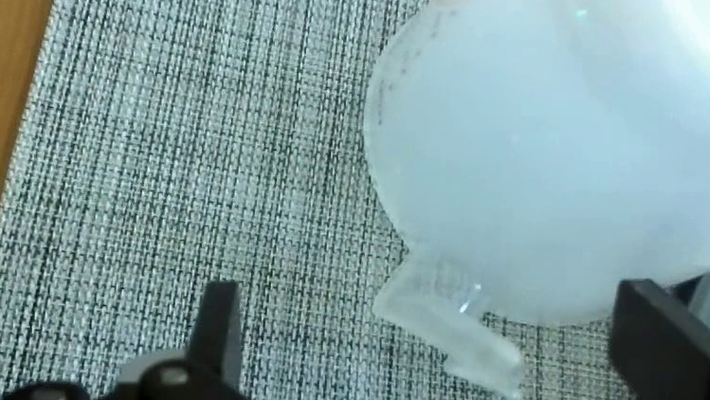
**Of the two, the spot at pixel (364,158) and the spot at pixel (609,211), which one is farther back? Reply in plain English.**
Of the pair the spot at pixel (364,158) and the spot at pixel (609,211), the one farther out is the spot at pixel (364,158).

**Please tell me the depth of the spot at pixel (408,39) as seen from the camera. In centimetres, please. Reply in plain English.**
The distance between the lens and the spot at pixel (408,39) is 23.7 cm.

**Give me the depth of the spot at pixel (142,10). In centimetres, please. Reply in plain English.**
Along the camera's viewing axis, the spot at pixel (142,10) is 24.3 cm out.

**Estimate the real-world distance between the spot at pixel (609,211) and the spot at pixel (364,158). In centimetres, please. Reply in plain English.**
In the real scene, the spot at pixel (609,211) and the spot at pixel (364,158) are separated by 9.3 cm, point to point.

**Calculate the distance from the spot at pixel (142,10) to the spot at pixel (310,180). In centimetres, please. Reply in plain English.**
distance from the spot at pixel (142,10) to the spot at pixel (310,180) is roughly 8.5 cm

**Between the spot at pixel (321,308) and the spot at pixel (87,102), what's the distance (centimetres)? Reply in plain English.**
distance from the spot at pixel (321,308) to the spot at pixel (87,102) is roughly 10.5 cm

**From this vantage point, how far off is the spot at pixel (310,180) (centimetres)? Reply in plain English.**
The spot at pixel (310,180) lies at roughly 24.2 cm from the camera.

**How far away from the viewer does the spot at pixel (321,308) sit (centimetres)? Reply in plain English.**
The spot at pixel (321,308) lies at roughly 23.1 cm from the camera.

